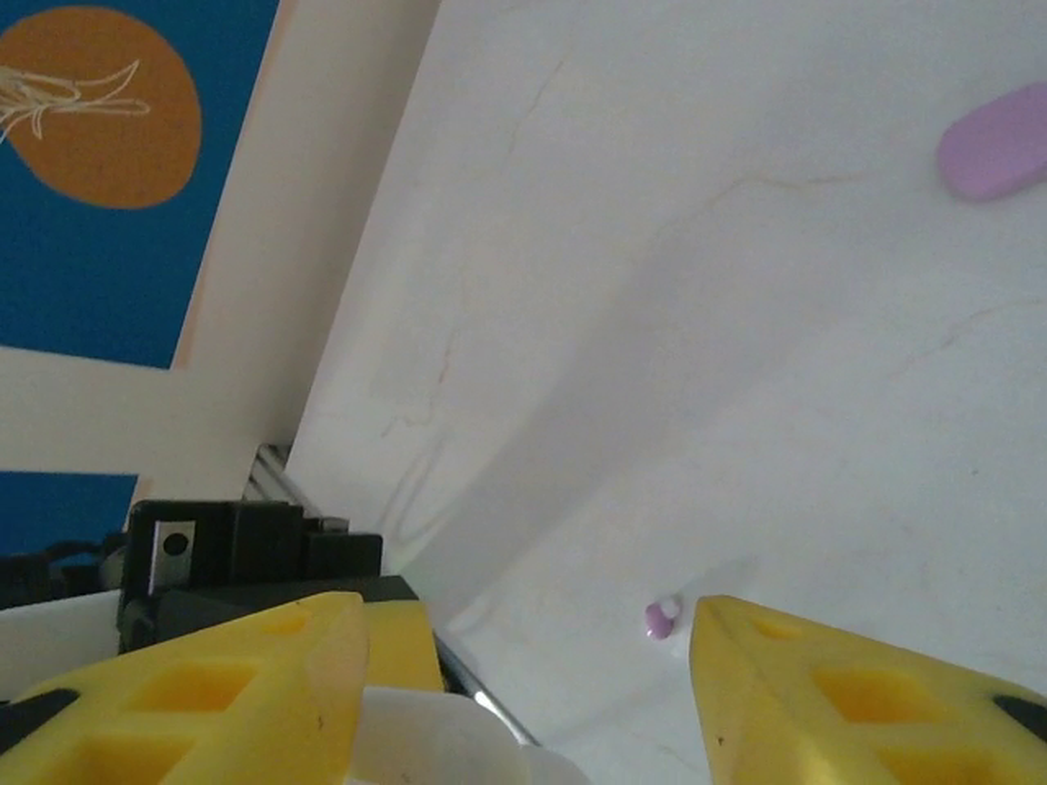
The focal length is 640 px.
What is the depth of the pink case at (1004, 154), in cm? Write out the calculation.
Physical span ~ 4.5 cm
Opposite edges: (982, 104), (1020, 189)
Apparent span = sqrt((1020 - 982)**2 + (189 - 104)**2) = 93 px
Depth = focal length * physical span / apparent span = 640 * 4.5 / 93 = 31.0 cm
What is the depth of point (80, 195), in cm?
56.0
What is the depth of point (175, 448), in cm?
70.5
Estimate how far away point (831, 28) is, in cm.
38.1
